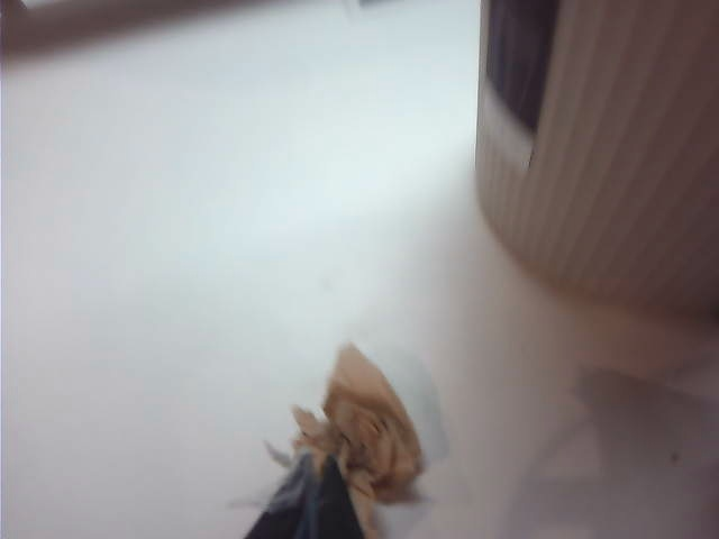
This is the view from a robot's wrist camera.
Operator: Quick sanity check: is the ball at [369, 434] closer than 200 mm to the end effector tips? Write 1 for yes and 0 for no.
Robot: 1
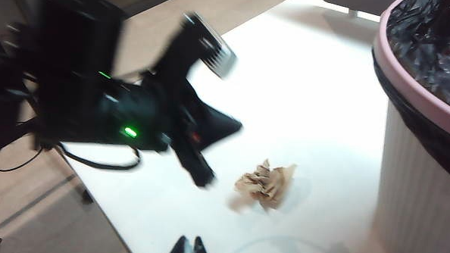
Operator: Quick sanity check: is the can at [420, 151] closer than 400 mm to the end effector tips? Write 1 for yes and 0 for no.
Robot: 1
